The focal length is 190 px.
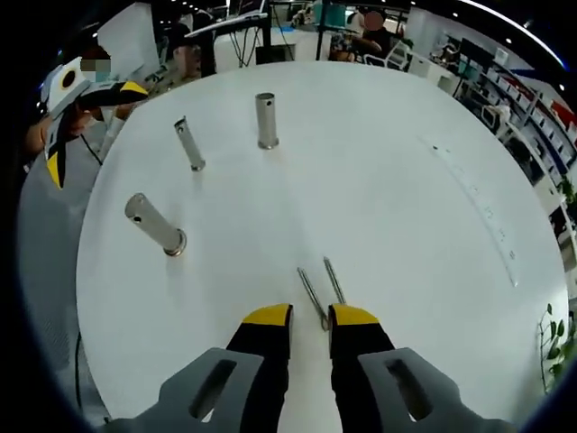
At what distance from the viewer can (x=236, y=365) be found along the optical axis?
0.05m

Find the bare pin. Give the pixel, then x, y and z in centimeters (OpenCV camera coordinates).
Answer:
(155, 225), at (-10.4, 0.4, 10.8)

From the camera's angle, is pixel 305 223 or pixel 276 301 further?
pixel 305 223

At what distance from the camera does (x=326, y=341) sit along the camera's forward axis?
11.7 cm

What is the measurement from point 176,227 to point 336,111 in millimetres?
274

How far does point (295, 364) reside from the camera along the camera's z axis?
4.21 inches

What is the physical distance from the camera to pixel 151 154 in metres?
0.21

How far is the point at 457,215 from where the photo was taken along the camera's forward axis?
7.01 inches

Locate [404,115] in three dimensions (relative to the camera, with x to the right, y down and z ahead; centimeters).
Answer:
(20.1, -20.4, 29.0)

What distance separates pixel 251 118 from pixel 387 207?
0.22 m

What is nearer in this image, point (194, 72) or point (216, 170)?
point (216, 170)

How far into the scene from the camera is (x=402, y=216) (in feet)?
0.56

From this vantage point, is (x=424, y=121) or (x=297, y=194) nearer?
(x=297, y=194)

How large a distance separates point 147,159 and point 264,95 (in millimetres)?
198

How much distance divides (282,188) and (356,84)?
365 millimetres

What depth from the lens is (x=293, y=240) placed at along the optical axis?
0.15 m

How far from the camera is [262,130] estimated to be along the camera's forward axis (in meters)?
0.19

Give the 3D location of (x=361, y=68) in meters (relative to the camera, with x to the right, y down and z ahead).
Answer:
(0.197, -0.496, 0.453)
